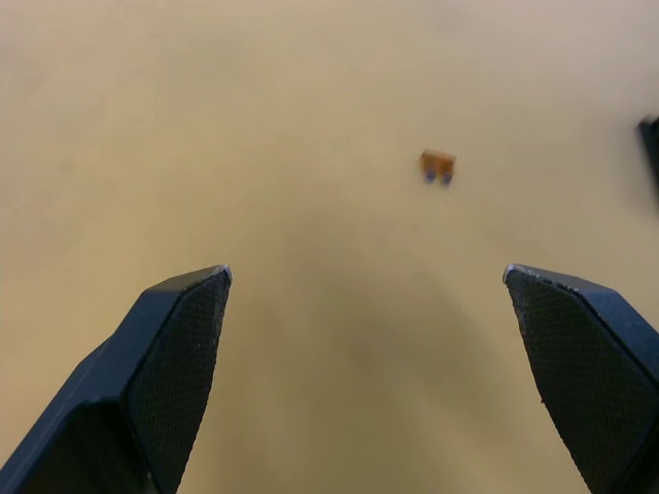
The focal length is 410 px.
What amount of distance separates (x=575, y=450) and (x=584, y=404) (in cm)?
1.0

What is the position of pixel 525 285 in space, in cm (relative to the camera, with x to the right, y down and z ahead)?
(4.6, 0.9, 9.4)

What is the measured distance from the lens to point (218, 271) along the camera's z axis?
95mm

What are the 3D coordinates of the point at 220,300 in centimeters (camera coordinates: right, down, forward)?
(-2.5, 1.3, 9.5)

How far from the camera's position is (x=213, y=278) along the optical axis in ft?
0.29

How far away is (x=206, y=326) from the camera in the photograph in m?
0.09

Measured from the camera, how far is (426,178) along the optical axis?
0.20 metres

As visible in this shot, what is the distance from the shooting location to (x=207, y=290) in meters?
0.09

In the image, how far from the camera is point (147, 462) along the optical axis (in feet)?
0.20

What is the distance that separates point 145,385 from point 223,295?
40 mm

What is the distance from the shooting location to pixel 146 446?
0.197ft

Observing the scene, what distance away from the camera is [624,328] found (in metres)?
0.07

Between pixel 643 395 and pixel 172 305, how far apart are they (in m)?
0.07

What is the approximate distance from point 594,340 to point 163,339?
0.07 m

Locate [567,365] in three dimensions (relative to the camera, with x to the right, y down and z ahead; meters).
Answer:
(0.046, 0.023, 0.077)

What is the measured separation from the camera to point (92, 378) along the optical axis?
0.188ft
